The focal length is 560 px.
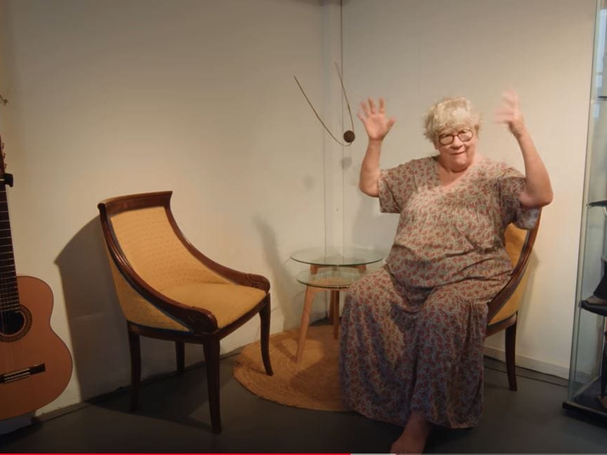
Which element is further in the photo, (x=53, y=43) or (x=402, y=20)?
(x=402, y=20)

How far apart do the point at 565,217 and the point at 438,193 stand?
69cm

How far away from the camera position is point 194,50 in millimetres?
2853

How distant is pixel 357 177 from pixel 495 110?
3.32 ft

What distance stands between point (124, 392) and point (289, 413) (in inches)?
32.4

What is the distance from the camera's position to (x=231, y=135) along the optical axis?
305cm

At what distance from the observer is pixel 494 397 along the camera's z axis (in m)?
2.49

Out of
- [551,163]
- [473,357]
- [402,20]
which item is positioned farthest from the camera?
[402,20]

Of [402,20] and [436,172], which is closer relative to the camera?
[436,172]

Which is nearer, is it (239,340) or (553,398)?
(553,398)

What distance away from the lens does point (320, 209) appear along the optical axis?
11.7ft

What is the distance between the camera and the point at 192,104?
2.87 m

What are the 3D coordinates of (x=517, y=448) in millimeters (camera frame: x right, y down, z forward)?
(810, 836, 2073)

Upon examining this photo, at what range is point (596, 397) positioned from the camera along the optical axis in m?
2.28

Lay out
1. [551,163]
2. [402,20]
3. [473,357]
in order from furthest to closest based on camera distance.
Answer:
[402,20] > [551,163] > [473,357]

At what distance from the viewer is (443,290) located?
2.18 m

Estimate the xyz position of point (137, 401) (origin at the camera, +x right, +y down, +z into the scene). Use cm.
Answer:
(-73, 77, 251)

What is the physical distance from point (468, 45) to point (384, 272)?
1.30 metres

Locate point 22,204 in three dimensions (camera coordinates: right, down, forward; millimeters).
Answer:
(-1137, -93, 2350)

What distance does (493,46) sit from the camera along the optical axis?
8.99 feet

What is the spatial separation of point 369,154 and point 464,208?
0.49 m

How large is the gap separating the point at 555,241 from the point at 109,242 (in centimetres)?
202

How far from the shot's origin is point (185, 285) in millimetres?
2632
